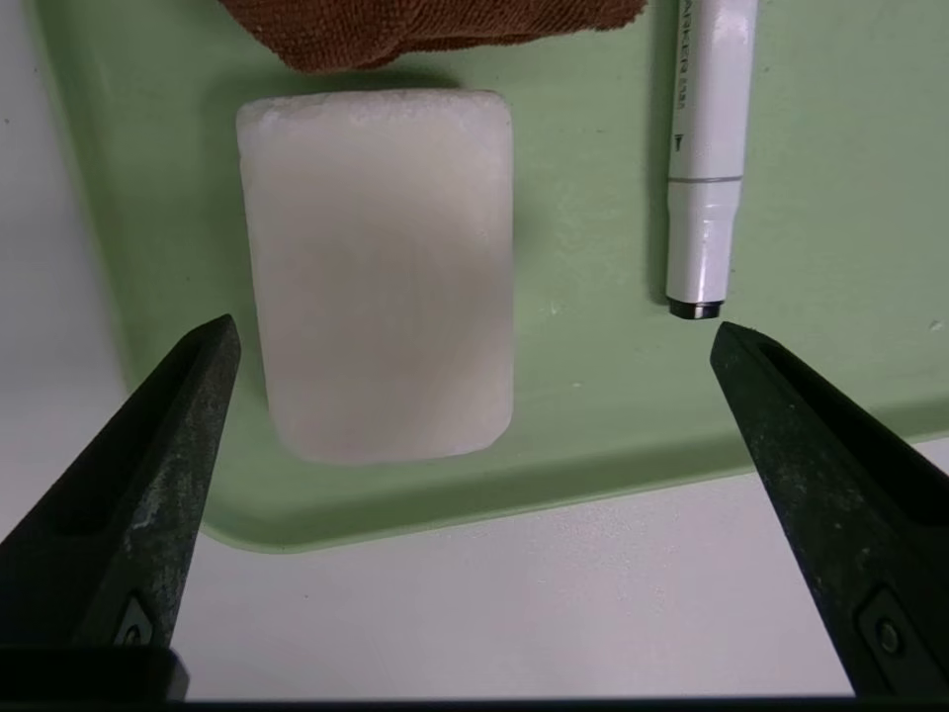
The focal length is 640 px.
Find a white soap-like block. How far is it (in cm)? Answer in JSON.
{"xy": [376, 166], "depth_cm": 13.8}
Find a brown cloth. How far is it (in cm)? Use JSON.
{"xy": [332, 36], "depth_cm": 10.9}
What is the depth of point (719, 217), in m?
0.166
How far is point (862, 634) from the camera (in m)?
0.082
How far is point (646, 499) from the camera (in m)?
0.210
